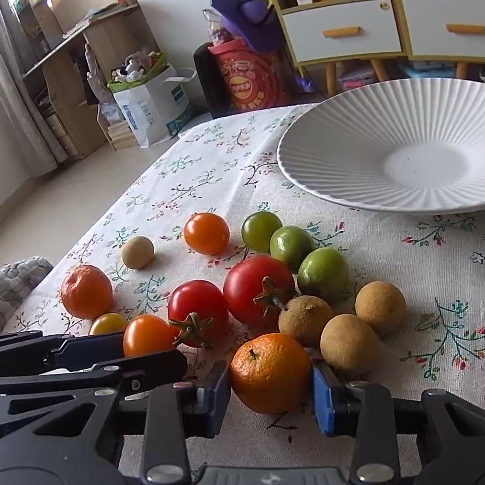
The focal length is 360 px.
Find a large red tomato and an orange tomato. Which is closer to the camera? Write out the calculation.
Large red tomato: at (196, 304), depth ≈ 18.3 cm
Orange tomato: at (207, 232), depth ≈ 24.3 cm
Depths: 18.3 < 24.3
Closer to the camera: large red tomato
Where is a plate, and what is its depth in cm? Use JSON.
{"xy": [414, 146], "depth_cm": 25.8}
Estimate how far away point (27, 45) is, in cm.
149.0
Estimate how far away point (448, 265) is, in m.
0.180
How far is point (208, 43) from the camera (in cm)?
119.3
